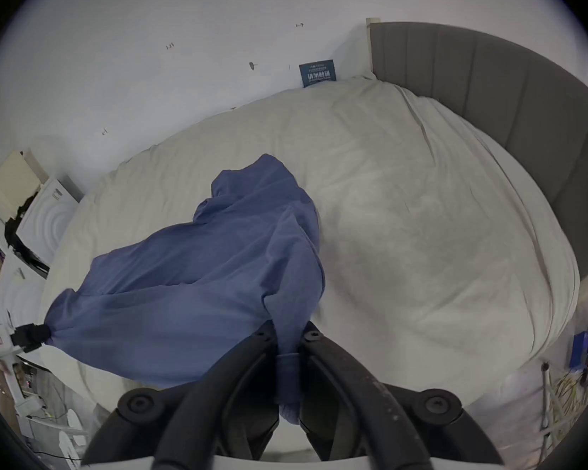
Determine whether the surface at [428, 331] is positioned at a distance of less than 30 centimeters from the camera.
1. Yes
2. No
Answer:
1
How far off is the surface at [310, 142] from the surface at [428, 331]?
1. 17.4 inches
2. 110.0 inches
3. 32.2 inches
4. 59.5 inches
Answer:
1
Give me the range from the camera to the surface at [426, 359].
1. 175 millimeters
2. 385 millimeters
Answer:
1
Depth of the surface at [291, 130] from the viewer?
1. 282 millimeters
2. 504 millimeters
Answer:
2
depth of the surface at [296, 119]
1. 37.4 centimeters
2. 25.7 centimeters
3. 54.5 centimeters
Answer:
3
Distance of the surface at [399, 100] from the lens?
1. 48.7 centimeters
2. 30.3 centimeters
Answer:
1
